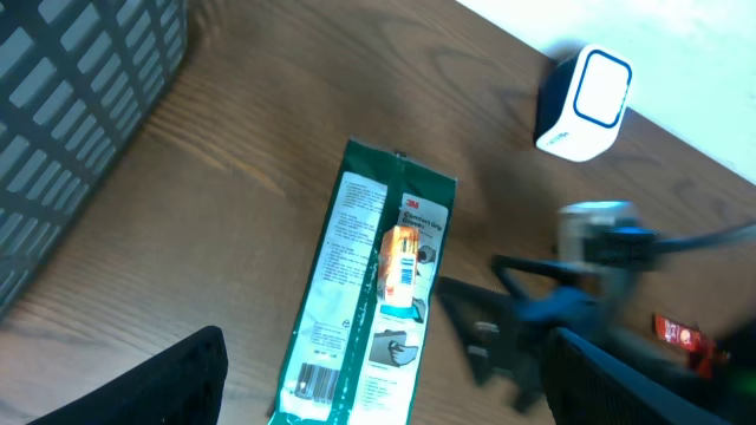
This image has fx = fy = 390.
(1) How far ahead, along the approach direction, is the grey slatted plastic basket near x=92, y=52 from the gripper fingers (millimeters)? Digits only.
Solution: 156
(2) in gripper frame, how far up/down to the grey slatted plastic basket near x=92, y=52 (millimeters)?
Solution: 60 up
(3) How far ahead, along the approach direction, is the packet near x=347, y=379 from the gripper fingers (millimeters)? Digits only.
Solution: 188
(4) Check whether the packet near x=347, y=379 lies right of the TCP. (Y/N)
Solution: N
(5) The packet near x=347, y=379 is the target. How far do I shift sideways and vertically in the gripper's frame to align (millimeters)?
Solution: 31 left / 232 down
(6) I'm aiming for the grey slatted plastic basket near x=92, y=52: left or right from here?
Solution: left
